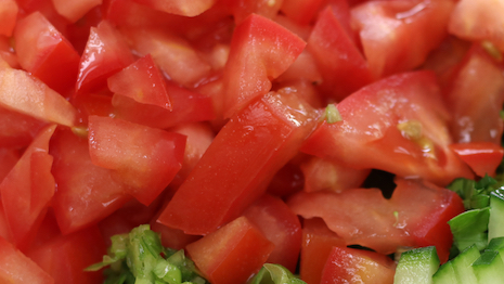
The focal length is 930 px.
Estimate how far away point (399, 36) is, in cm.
16.5
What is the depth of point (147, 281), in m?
0.147
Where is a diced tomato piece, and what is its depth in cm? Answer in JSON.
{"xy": [387, 216], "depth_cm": 15.5}
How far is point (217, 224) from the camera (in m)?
0.148
